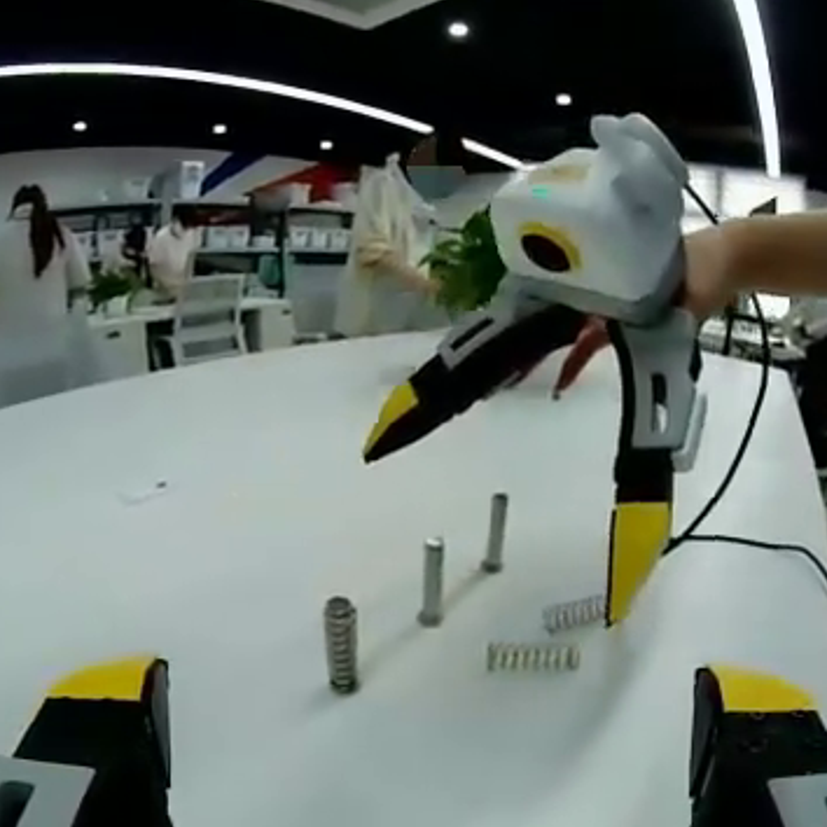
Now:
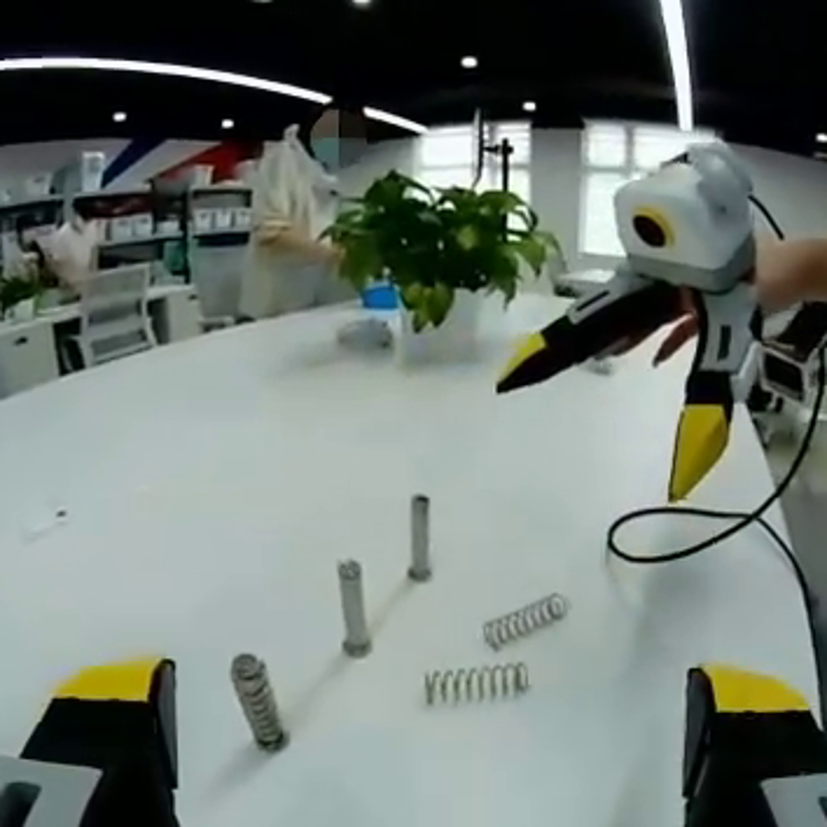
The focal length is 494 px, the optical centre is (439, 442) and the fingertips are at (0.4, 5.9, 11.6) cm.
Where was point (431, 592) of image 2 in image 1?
[500, 581]
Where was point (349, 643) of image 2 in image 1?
[423, 615]
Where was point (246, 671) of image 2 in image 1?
[338, 610]
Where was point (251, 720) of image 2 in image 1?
[330, 660]
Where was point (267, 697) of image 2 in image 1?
[351, 639]
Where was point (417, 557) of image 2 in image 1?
[491, 549]
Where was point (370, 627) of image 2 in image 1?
[444, 602]
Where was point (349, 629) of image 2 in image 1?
[426, 601]
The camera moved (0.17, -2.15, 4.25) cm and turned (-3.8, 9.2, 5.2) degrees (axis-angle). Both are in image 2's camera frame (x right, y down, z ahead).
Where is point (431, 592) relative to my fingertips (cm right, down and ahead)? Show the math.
In image 1: (500, 581)
Lens distortion: small
Corrected for the turn = (500, 581) rotated by (3.8, -9.2, -5.2) degrees = (431, 543)
Shift in y = 543 - 592 = -49 px
Pixels from centre = 543 - 442 = 101 px
Depth = (focal length * move down - pixels from centre * move ahead) / shift = (494 * (-2.15) - 101 * 4.25) / (-49) = (-1062.1 - 429.25) / (-49) = -1491.35 / (-49) = 30.4 cm
Right of the camera ~ -0.6 cm
Down from the camera ~ 9.5 cm
From the fingertips = (right, down, depth) - fingertips = (-0.6, 9.5, 30.4) - (0.4, 5.9, 11.6) = (-1.0, 3.6, 18.8) cm
Would the fingertips close on that exact spot? no
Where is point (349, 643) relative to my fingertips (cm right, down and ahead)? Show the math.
In image 1: (423, 615)
Lens distortion: too large to triangulate
Depth by eye ~ 24.9 cm
Right of the camera ~ -4.9 cm
Down from the camera ~ 10.9 cm
From the fingertips = (right, down, depth) - fingertips = (-4.9, 10.9, 24.9) - (0.4, 5.9, 11.6) = (-5.3, 5.0, 13.3) cm
Would the fingertips close on that exact spot? no
